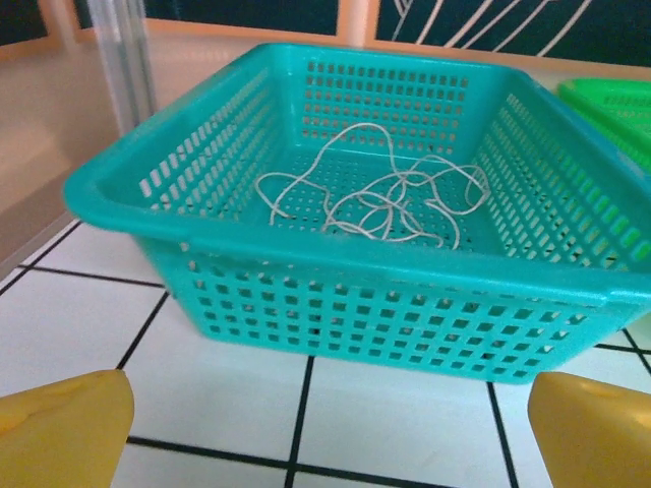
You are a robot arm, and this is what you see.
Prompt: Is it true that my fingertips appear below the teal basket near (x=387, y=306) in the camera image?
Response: yes

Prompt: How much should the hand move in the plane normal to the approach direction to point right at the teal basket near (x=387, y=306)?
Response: right: 2.5 cm, down: 2.6 cm

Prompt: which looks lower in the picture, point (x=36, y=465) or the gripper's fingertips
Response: point (x=36, y=465)

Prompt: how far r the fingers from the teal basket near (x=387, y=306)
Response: 8.1 cm

